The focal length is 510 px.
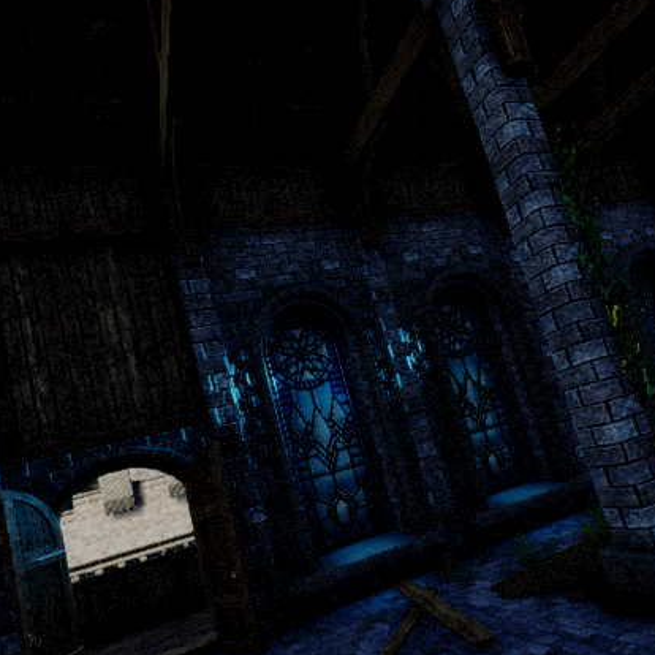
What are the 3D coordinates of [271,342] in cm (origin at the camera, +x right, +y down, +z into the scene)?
(-89, 28, 821)

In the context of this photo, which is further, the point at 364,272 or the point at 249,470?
the point at 364,272

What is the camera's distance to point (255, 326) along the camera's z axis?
7567mm

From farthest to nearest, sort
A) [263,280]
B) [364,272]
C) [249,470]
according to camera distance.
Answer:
[364,272]
[263,280]
[249,470]

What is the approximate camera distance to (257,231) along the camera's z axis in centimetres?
833

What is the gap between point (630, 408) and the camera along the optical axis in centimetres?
459

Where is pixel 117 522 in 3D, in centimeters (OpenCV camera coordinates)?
(-1022, 964, 2434)

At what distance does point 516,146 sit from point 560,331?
1931mm

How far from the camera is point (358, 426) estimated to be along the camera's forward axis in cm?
820

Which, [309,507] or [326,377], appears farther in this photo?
[326,377]

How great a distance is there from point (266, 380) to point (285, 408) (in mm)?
857

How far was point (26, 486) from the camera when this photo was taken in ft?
20.5

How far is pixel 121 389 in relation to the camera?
6.95 meters

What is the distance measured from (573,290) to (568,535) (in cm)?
444

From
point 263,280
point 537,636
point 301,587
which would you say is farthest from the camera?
point 263,280

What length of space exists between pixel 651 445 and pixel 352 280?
5.19m

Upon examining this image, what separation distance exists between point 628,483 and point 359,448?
4.35m

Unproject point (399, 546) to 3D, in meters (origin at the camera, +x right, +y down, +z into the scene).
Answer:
(1.04, 3.17, 6.96)

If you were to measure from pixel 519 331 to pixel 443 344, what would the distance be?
1.37 metres

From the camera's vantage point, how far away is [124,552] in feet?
78.5

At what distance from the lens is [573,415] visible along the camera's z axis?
4872 mm

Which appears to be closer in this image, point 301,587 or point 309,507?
point 301,587

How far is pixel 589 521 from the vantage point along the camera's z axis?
7.73m
